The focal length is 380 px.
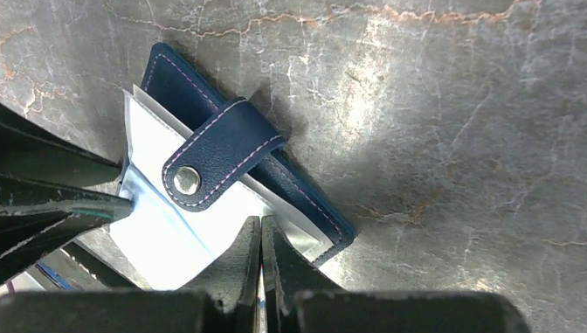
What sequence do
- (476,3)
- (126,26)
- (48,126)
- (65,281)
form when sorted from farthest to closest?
1. (65,281)
2. (48,126)
3. (126,26)
4. (476,3)

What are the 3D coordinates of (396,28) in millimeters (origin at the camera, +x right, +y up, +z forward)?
(26, 35, 99)

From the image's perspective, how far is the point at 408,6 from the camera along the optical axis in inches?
3.76

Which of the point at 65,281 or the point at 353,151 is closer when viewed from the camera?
the point at 353,151

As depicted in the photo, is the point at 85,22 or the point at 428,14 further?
the point at 85,22

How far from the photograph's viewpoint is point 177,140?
5.71 inches

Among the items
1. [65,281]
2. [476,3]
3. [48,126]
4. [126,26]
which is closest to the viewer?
[476,3]

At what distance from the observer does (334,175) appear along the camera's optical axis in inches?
5.05

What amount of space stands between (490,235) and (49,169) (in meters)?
0.188

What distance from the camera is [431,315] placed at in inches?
1.30

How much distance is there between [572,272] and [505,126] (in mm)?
42

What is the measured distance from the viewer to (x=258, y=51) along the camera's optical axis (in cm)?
12.5

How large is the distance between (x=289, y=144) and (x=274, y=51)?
3.2 cm

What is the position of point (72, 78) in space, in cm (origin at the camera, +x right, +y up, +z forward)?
(-12.1, 4.9, 20.0)

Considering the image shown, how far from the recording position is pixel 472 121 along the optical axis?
98mm

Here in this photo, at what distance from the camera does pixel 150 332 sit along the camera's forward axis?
30 mm

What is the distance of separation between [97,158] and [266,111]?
112mm

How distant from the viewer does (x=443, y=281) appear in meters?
0.122

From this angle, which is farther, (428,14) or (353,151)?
(353,151)

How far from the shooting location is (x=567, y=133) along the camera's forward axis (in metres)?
0.088

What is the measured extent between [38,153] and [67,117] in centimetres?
6.5

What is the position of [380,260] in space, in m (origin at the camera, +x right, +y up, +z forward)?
(0.030, -0.032, 0.132)

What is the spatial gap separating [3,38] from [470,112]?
0.272 m
